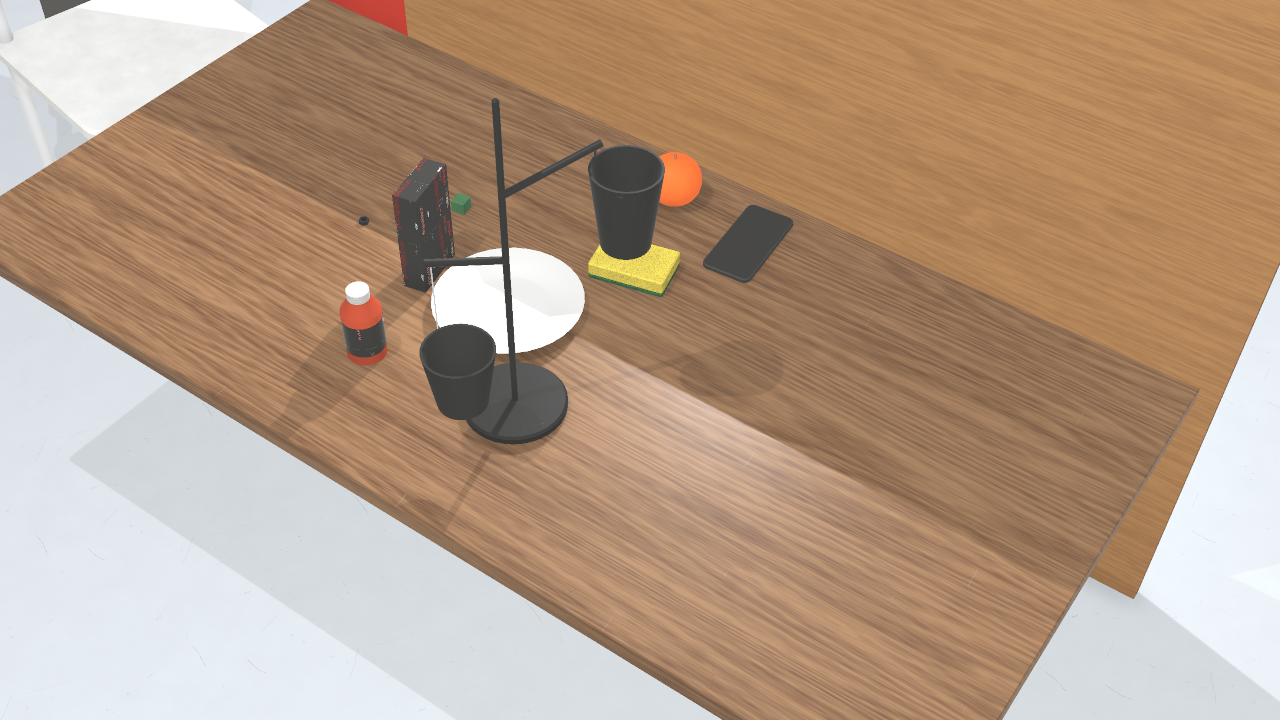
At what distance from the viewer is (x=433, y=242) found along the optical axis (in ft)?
6.720

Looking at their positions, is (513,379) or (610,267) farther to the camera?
(610,267)

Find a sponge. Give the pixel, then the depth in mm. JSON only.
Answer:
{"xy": [638, 271], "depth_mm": 2071}

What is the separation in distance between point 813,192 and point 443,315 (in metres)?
0.751

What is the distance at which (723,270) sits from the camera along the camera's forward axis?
2.103m

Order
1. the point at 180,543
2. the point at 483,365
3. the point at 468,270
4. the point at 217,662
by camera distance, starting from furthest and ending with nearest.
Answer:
the point at 180,543
the point at 217,662
the point at 468,270
the point at 483,365

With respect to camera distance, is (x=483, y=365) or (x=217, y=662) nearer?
(x=483, y=365)

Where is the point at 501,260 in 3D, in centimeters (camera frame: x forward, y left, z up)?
(174.1, 16.1, 11.6)

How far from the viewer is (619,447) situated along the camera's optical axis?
1.884 meters

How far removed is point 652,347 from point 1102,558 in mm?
1044

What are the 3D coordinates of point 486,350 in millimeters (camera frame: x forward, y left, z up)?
(1791, 183, 11)

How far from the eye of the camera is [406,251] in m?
2.030

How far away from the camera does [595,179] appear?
169.9 cm

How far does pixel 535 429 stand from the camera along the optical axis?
1.884m

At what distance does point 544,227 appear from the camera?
2174 mm

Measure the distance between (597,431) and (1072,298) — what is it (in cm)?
83.6

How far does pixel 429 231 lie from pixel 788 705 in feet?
2.658

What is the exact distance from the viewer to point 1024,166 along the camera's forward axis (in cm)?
219.9
